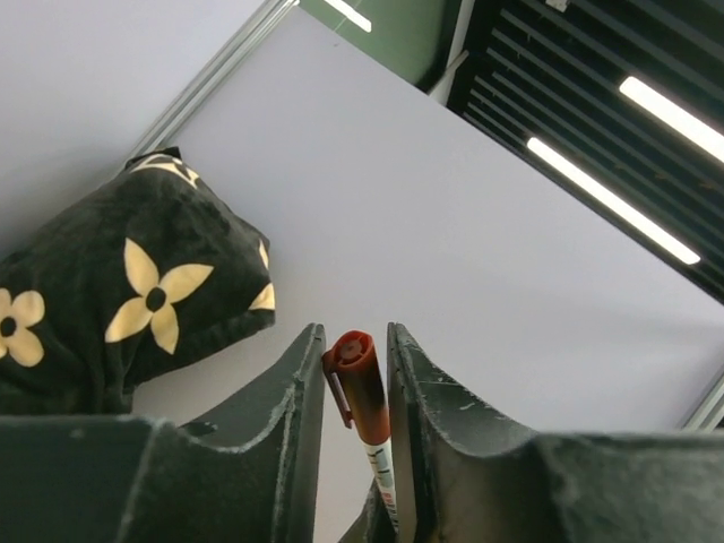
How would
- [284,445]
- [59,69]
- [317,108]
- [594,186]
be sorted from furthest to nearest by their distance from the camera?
1. [594,186]
2. [317,108]
3. [59,69]
4. [284,445]

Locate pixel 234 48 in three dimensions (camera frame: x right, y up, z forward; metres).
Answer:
(-0.240, 0.421, 0.913)

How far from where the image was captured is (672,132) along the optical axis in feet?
7.207

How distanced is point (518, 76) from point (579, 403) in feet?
7.454

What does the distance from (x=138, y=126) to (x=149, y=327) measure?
0.398 m

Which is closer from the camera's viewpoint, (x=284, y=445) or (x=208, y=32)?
(x=284, y=445)

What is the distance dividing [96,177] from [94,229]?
8.88 inches

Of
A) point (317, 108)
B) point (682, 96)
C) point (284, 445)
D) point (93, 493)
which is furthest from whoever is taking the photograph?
point (682, 96)

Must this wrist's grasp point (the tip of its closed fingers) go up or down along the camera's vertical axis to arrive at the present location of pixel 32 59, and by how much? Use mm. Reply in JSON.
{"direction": "up", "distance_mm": 300}

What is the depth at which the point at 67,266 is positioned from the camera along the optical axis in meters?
0.652

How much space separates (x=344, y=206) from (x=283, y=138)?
0.176 metres

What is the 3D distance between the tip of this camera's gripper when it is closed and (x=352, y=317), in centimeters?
69.4

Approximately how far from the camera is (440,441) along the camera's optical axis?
0.069 m

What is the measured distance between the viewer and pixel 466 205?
2.822 ft

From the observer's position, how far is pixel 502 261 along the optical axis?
84.0cm

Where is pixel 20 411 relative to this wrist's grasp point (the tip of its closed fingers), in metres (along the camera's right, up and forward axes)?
(-0.428, -0.157, 0.453)

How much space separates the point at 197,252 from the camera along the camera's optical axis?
0.697 metres

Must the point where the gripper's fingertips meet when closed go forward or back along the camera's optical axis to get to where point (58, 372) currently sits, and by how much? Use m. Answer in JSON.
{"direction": "forward", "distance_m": 0.477}

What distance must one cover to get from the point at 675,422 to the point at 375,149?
0.676 m

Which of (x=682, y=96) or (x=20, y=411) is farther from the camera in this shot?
(x=682, y=96)

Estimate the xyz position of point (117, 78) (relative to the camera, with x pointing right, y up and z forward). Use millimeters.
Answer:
(-388, 305, 761)

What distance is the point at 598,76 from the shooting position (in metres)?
2.205

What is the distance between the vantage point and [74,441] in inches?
1.30

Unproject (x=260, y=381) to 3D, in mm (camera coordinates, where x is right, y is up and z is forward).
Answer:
(-21, -22, 99)

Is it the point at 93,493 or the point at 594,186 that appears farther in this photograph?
the point at 594,186

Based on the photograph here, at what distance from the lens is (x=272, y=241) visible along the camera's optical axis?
87.0 centimetres

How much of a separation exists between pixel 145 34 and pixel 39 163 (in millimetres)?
260
